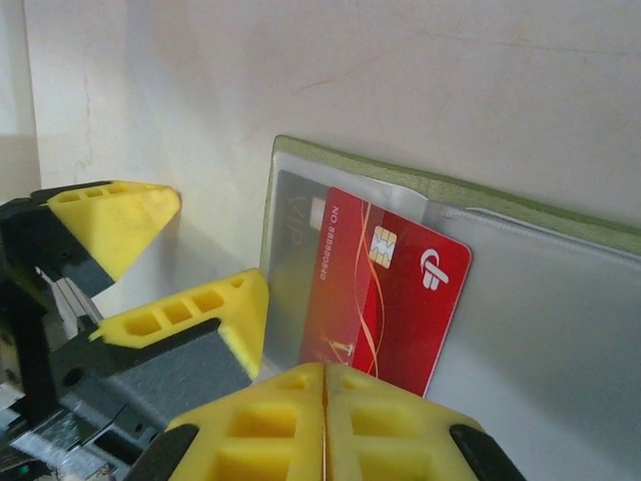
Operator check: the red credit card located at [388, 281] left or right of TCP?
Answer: Right.
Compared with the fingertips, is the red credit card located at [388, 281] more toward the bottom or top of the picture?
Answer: Top.
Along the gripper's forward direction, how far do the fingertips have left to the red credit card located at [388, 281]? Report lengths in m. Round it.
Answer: 0.04 m.
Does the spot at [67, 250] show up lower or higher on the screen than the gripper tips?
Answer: Higher.
